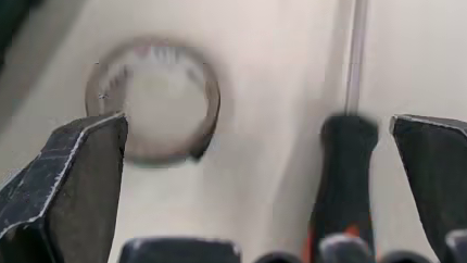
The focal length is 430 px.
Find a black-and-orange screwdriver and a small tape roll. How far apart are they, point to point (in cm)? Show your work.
Black-and-orange screwdriver: pixel (346, 134), depth ≈ 15.7 cm
Small tape roll: pixel (155, 98), depth ≈ 16.0 cm
Difference in the image plane ≈ 7.1 cm
Depth difference = 16.0 - 15.7 = 0.3 cm
Distance = √(difference in the image plane² + depth difference²) = √(7.1² + 0.3²) = 7.1 cm
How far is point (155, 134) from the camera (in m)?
0.154
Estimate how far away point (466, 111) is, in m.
0.169
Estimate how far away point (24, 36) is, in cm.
16.6
